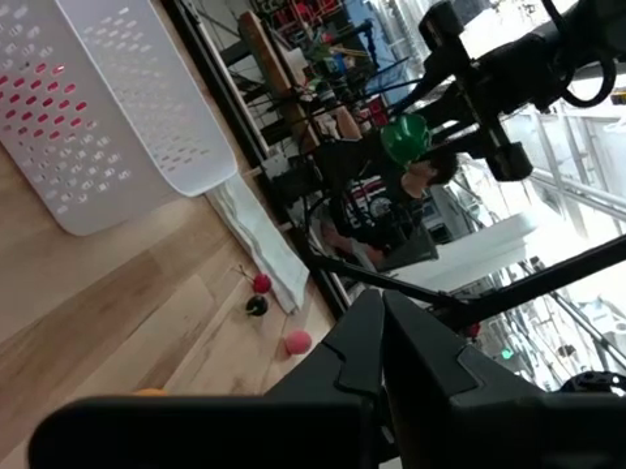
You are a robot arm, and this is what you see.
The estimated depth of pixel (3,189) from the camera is 10 inches.
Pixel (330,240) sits 32 inches from the camera.
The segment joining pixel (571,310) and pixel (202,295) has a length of 184 inches.
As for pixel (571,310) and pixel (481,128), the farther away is pixel (571,310).
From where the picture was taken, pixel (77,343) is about 10 inches away.
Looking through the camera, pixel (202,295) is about 16 inches away.
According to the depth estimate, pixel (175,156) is 15 inches from the camera.
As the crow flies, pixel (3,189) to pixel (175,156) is 6 inches.
